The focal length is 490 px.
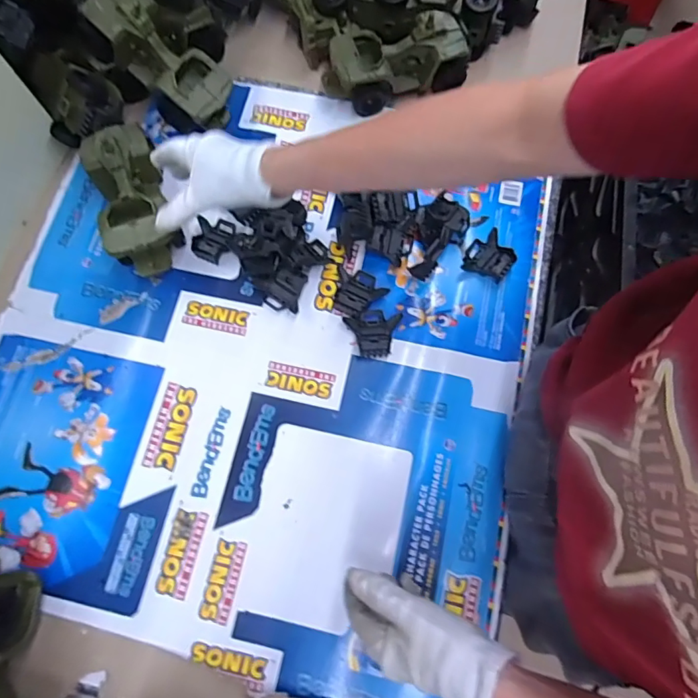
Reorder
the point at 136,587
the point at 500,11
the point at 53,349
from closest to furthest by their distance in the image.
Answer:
the point at 136,587 → the point at 53,349 → the point at 500,11

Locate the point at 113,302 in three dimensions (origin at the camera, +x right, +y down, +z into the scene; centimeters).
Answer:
(-28.5, -5.6, 58.9)

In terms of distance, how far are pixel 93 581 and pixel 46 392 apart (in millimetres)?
216

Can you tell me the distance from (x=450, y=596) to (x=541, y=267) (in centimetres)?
39.0

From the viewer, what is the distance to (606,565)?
0.986ft

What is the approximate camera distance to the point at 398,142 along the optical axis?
1.218 ft

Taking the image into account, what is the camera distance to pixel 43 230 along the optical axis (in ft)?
2.044

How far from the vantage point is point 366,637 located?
40.1 centimetres

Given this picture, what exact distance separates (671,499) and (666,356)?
68mm

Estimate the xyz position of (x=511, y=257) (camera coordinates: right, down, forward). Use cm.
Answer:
(19.4, -10.9, 57.8)

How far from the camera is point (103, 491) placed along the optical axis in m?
0.530

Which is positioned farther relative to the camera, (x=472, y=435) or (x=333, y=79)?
(x=333, y=79)

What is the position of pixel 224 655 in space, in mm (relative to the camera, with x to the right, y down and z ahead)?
(-125, 306, 485)

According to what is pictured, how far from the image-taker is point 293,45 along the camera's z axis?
681 mm

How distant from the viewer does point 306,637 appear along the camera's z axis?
0.490m

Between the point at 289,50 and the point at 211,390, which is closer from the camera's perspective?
the point at 211,390

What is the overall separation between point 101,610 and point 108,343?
0.943ft

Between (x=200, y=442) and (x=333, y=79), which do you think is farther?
(x=333, y=79)

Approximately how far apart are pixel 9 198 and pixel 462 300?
1.876ft

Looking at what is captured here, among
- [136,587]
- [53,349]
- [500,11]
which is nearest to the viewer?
[136,587]

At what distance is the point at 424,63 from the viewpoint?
624 millimetres

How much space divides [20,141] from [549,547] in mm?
710

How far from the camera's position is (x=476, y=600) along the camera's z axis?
1.631 feet
